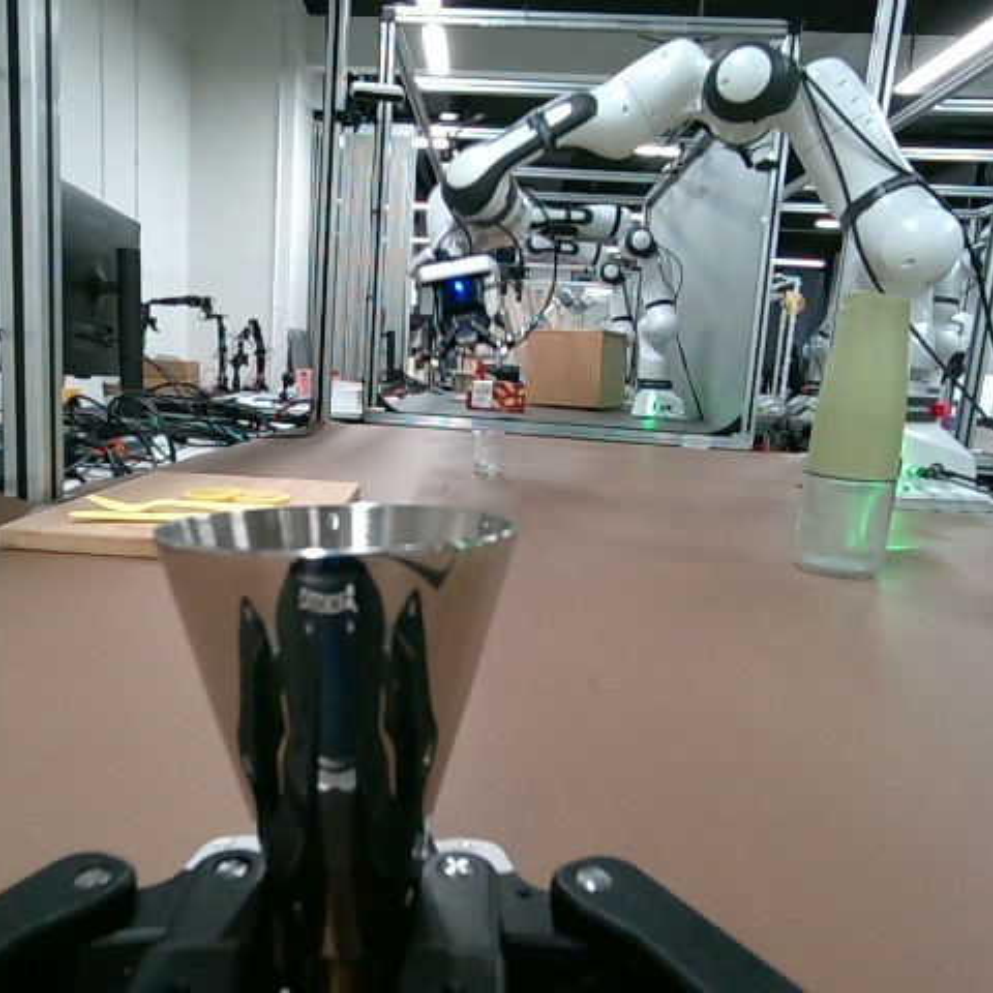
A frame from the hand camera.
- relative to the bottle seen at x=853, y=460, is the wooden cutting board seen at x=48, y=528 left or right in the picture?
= left
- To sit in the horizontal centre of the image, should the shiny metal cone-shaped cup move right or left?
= right
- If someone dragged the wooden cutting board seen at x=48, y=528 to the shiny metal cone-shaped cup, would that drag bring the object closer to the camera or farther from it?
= closer
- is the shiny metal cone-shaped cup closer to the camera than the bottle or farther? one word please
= closer
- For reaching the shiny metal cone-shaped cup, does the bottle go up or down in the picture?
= down
